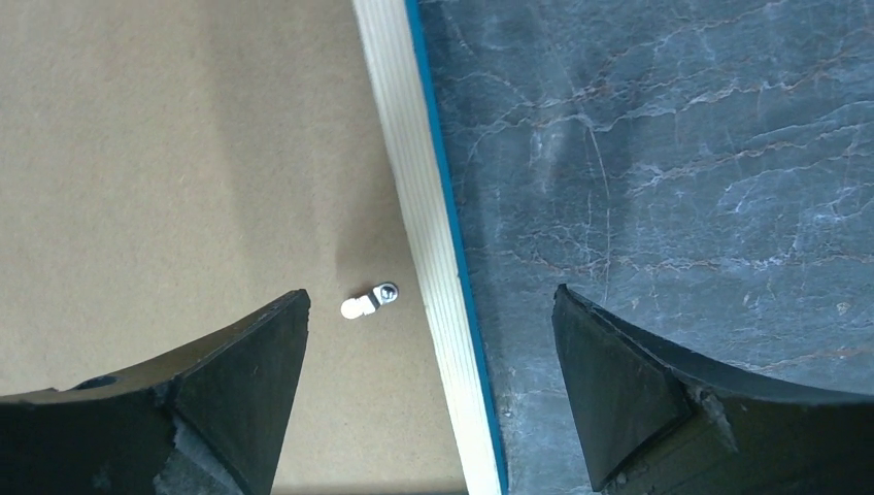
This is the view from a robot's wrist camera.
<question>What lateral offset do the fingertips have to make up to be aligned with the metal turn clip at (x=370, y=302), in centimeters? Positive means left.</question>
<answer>2.3</answer>
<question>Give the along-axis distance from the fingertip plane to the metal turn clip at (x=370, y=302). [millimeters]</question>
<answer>12</answer>
